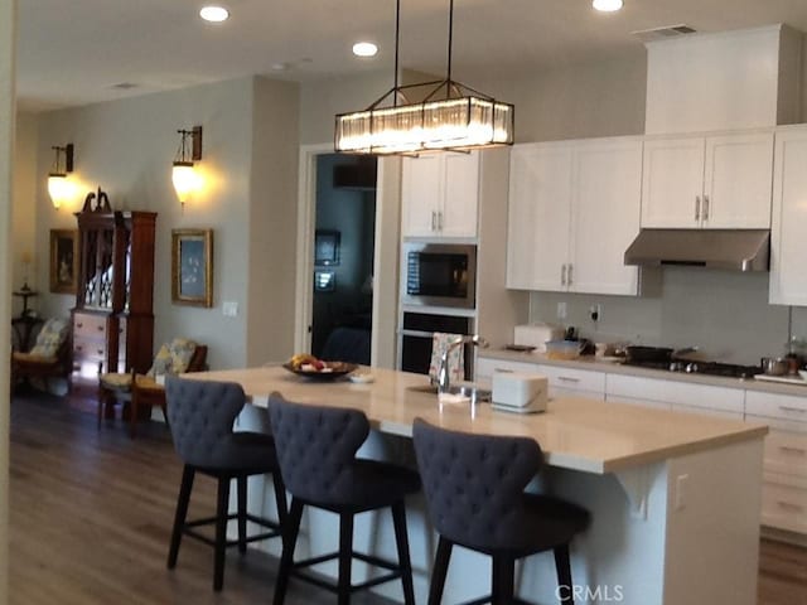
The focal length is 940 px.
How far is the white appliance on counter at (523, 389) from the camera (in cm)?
371.7
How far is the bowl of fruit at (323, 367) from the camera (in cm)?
455.9
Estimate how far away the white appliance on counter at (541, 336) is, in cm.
654.7
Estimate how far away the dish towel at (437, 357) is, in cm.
418.0
